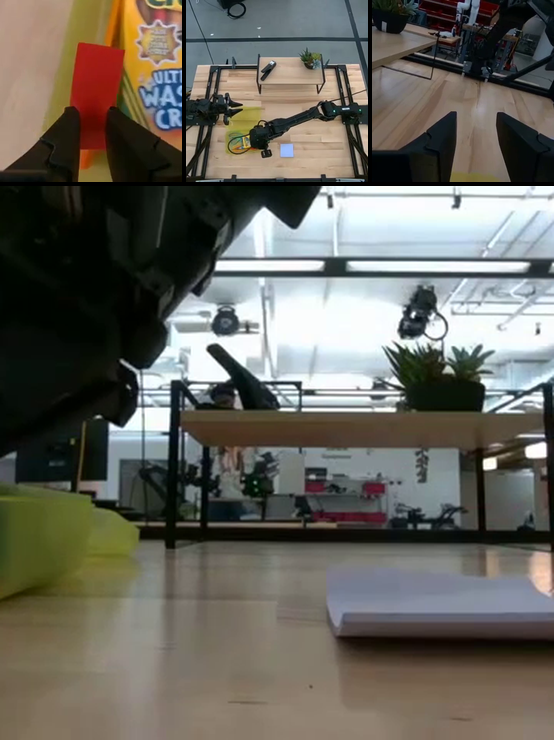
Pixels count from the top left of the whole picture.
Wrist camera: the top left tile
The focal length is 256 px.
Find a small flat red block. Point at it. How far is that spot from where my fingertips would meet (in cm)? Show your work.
Where the fingertips would meet: pixel (96, 116), depth ≈ 10.9 cm
Small flat red block: pixel (98, 79), depth ≈ 10.4 cm
Ahead = object depth - fingertip depth = 10.4 - 10.9 = -0.5 cm
Right of the fingertips ≈ 0.0 cm
Down from the fingertips ≈ -1.6 cm
Straight-line distance = √(ahead² + right² + down²) = √((-0.5)² + 0.0² + (-1.6)²) = 1.7 cm
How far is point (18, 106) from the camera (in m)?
0.159
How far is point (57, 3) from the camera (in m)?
0.171
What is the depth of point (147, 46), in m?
0.114
